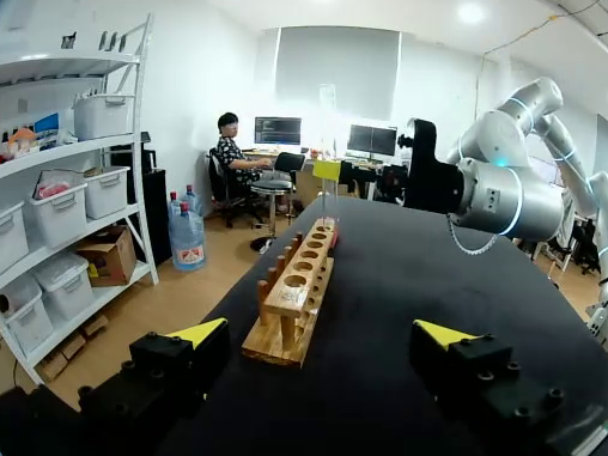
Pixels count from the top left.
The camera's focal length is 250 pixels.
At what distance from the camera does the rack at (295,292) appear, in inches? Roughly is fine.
9 inches
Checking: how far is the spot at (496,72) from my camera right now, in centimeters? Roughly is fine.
192 centimeters
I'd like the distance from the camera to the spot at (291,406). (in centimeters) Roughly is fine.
19 centimeters
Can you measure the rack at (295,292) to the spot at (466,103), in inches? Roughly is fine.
122 inches
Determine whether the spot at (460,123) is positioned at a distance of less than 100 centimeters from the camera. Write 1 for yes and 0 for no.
0
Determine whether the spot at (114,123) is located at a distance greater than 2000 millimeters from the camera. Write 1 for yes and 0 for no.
0
